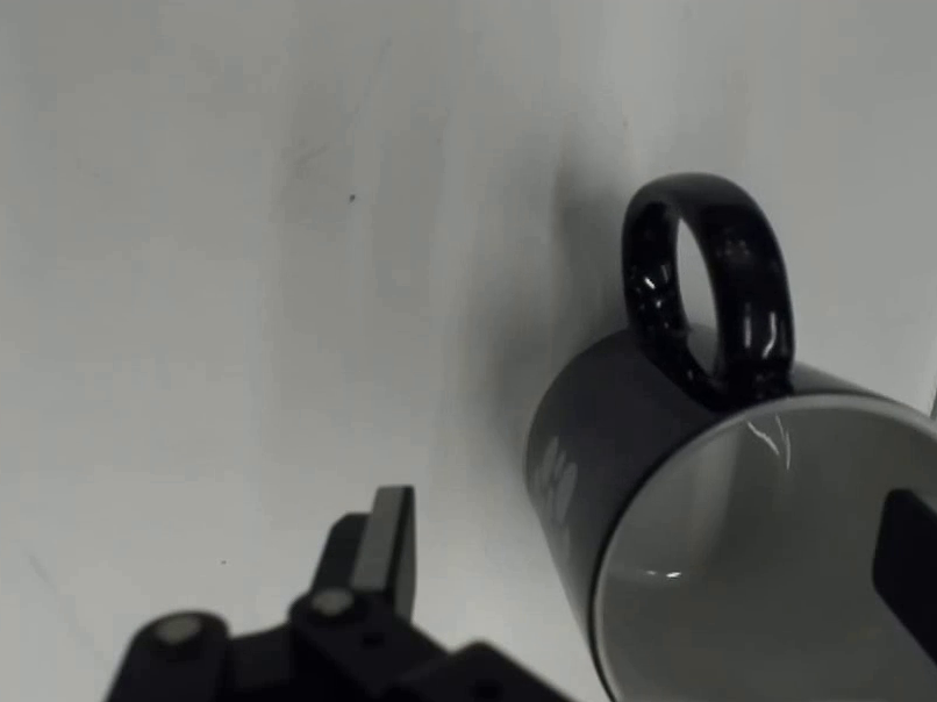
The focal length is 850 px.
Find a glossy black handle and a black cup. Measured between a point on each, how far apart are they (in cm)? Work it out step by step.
Glossy black handle: pixel (694, 199), depth ≈ 17.5 cm
Black cup: pixel (714, 474), depth ≈ 25.6 cm
Offset in the image plane ≈ 6.7 cm
Depth offset = 25.6 - 17.5 = 8.1 cm
Distance = sqrt(offset in the image plane^2 + depth offset^2) = sqrt(6.7^2 + 8.1^2) = 10.5 cm
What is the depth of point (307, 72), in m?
0.225
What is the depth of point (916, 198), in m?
0.245
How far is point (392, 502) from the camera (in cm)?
15.0
